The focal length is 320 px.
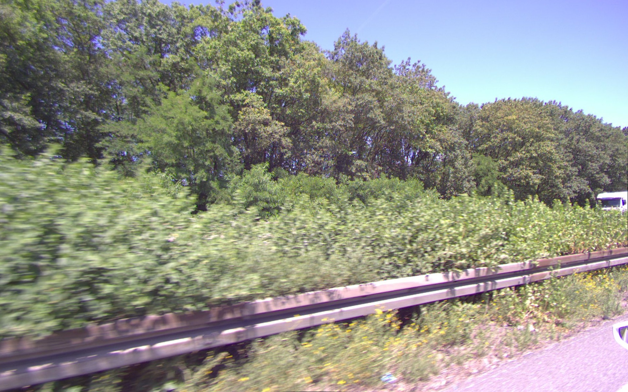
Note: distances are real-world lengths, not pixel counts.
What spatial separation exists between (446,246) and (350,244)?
1.03 meters

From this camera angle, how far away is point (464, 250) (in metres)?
3.63

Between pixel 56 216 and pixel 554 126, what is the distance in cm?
7060

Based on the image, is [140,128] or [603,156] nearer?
[140,128]

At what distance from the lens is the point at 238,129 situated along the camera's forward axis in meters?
31.1

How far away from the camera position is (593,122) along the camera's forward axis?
2493 inches

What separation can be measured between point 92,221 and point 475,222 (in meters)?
4.28

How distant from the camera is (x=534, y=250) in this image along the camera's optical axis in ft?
14.0

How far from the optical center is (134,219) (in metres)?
2.09

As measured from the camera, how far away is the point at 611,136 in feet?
212

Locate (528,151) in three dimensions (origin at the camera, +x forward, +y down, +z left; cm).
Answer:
(4941, -699, -3252)

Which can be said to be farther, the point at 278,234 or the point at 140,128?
the point at 140,128

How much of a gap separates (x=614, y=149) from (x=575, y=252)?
257 feet

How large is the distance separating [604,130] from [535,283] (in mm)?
77345

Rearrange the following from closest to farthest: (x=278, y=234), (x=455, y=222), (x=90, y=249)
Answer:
(x=90, y=249), (x=278, y=234), (x=455, y=222)

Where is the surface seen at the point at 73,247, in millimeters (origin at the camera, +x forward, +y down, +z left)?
(2140, 314, 1615)

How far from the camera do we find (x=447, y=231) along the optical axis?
3879 millimetres

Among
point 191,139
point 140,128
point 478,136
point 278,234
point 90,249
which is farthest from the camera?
point 478,136

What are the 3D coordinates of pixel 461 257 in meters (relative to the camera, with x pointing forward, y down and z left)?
(3.46, 0.61, -1.56)

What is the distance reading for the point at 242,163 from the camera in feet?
104

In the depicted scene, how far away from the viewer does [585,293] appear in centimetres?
449

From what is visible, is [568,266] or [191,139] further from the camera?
[191,139]

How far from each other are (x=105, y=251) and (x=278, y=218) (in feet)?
5.87
